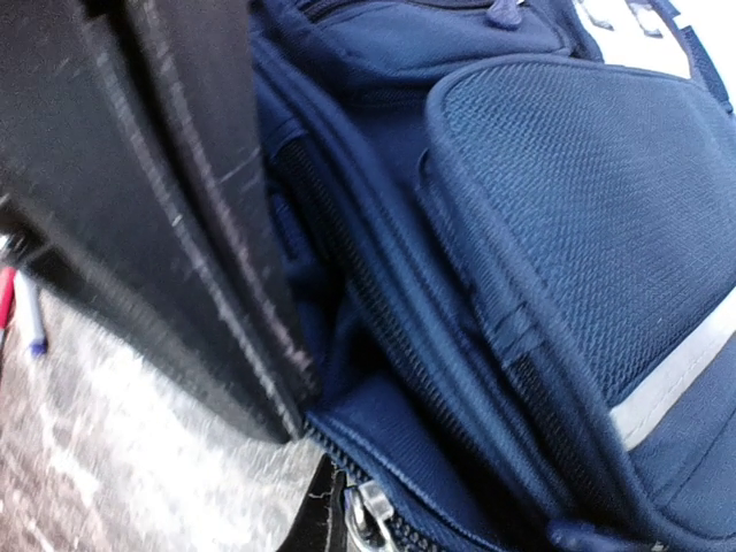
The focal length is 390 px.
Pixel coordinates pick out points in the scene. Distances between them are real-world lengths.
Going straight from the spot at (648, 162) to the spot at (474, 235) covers 77 mm.
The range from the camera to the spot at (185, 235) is 46 mm.
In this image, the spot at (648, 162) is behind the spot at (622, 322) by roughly 28 mm.
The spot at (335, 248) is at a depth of 91 mm.
